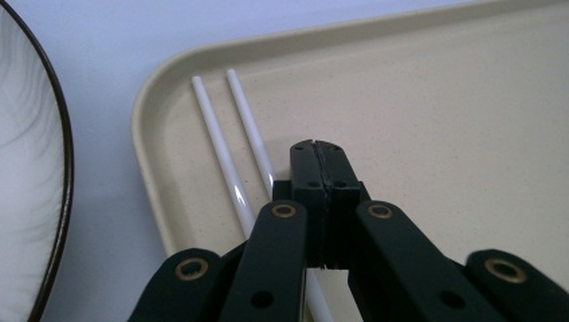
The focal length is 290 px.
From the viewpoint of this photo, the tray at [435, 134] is 13.7 cm away.
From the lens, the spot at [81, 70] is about 11.1 cm away.
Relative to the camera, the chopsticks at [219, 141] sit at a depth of 10.9 cm.
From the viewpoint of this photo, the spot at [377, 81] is 13.9 cm away.
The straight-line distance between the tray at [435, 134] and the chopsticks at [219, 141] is 9.9 cm.
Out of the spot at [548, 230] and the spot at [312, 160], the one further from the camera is the spot at [548, 230].
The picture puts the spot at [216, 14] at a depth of 13.6 cm.
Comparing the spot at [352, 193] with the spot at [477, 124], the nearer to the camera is the spot at [352, 193].
